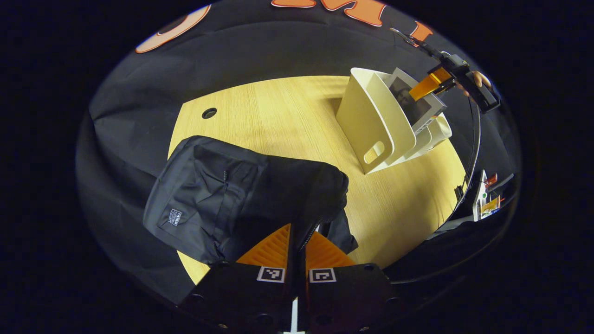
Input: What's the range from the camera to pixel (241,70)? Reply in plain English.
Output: 0.357m or so.
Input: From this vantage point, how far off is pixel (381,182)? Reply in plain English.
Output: Its depth is about 0.331m.
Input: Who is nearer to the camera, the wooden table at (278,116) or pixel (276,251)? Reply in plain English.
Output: Pixel (276,251), I think.
